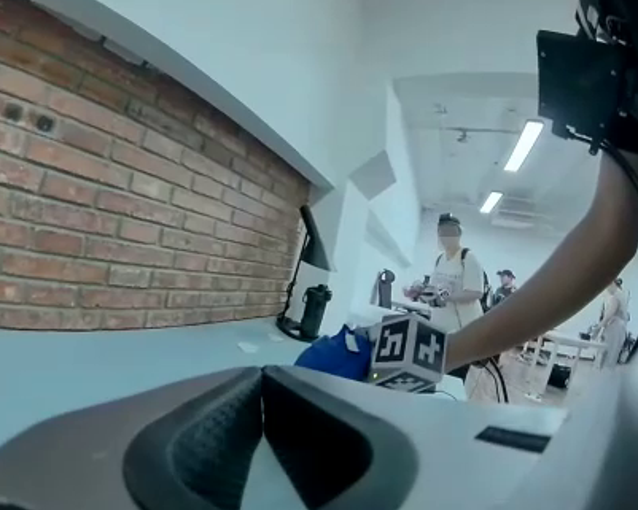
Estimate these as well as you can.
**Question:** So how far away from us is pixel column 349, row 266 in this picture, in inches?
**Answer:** approx. 54 in

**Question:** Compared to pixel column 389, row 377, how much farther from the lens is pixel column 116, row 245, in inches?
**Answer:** approx. 7 in

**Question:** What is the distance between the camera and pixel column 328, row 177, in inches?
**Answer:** approx. 42 in

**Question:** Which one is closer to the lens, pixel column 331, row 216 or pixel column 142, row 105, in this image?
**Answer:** pixel column 142, row 105

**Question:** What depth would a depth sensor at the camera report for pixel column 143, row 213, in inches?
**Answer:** approx. 19 in

